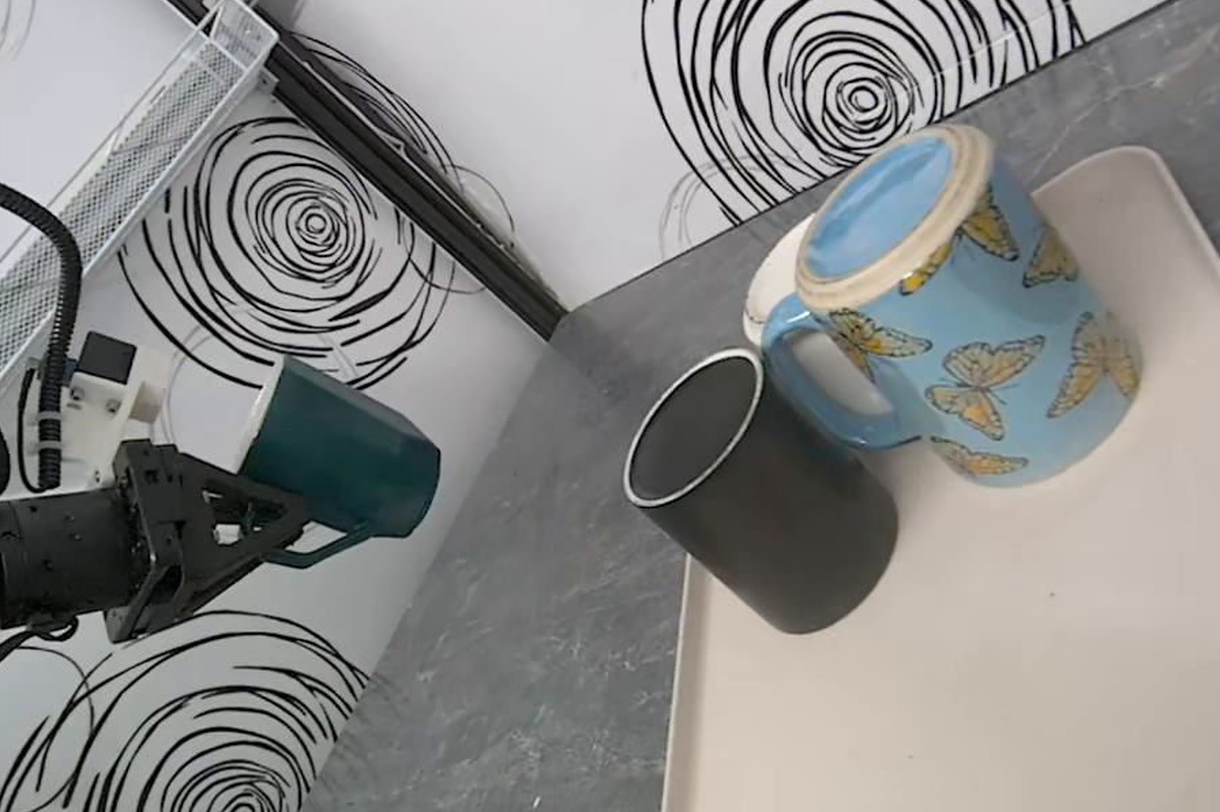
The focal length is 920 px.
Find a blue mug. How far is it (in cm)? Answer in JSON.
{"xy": [943, 286], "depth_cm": 31.4}
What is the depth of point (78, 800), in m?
0.71
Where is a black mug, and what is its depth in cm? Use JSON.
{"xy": [753, 491], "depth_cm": 36.7}
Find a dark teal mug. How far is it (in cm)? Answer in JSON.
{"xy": [334, 444], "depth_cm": 52.0}
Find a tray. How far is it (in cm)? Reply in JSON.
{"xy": [1142, 711], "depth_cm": 28.0}
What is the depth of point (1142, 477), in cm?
32.9
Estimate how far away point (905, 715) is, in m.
0.35
